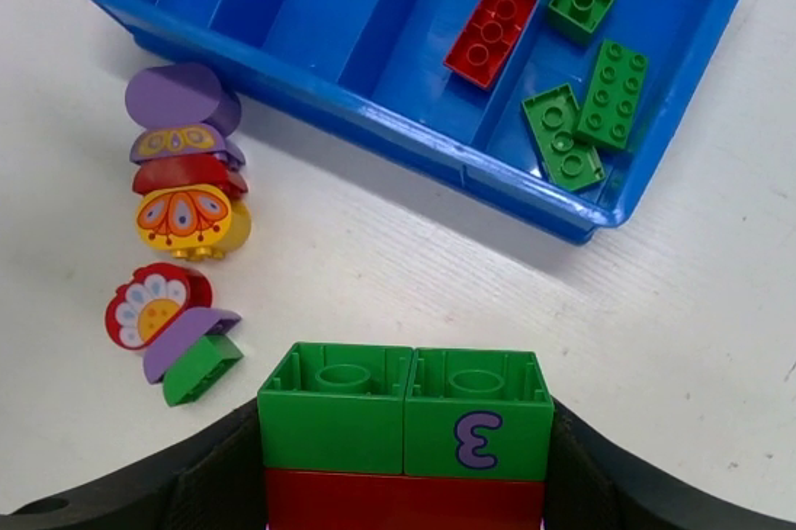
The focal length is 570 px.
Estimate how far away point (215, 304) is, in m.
0.39
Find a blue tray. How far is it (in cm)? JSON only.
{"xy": [281, 42], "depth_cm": 37.5}
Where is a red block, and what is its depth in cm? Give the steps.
Location: (439, 514)
Opposite edges: (269, 506), (540, 520)
Span in the image = sqrt((540 - 269)^2 + (520 - 506)^2) = 271 px
Actual span ≈ 6.2 cm
Distance = focal length * actual span / span in the image = 570 * 6.2 / 271 = 13.0 cm
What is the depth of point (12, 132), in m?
0.40
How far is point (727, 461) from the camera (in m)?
0.36
